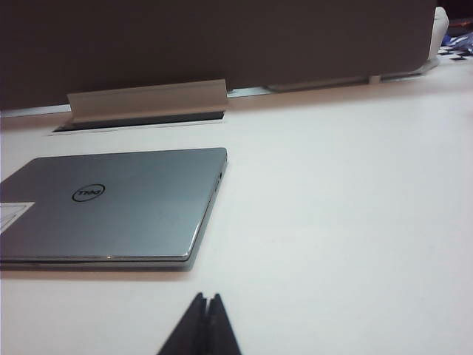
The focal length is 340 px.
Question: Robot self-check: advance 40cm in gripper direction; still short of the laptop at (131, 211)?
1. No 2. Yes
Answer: 1

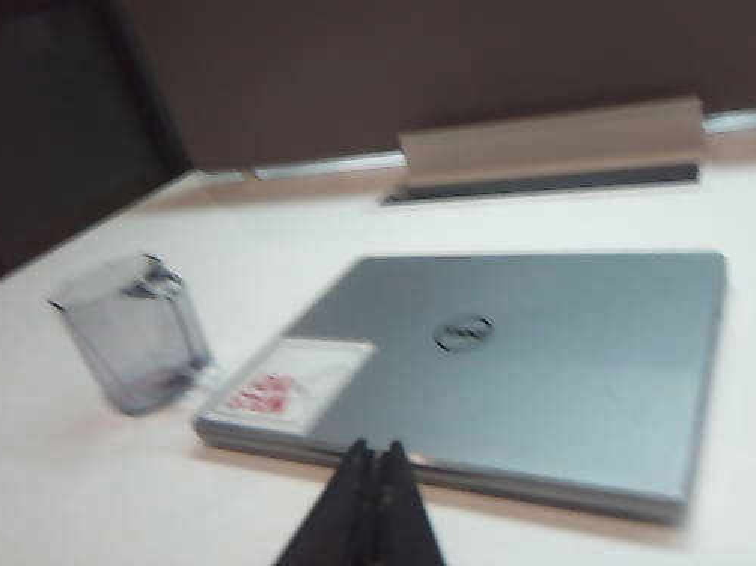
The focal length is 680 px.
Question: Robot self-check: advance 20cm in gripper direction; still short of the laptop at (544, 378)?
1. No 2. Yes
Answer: 2

